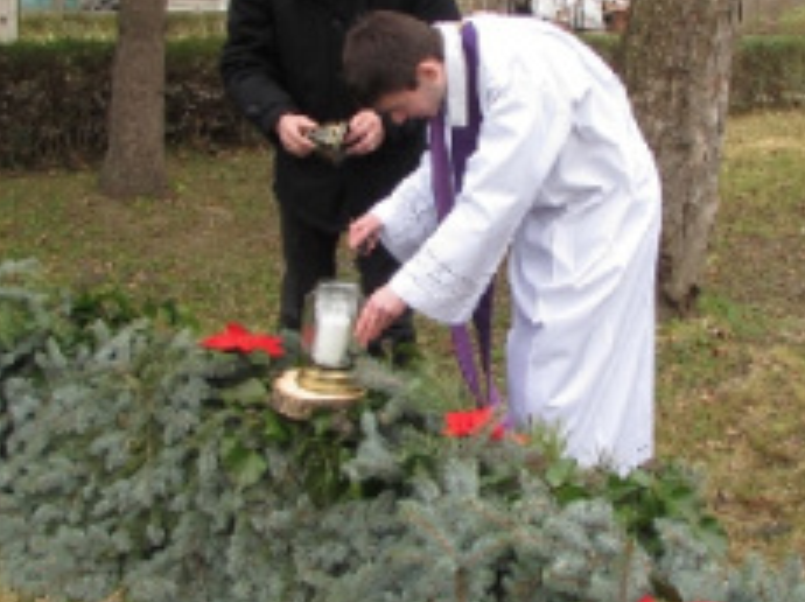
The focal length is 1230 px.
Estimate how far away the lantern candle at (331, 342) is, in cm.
266.4
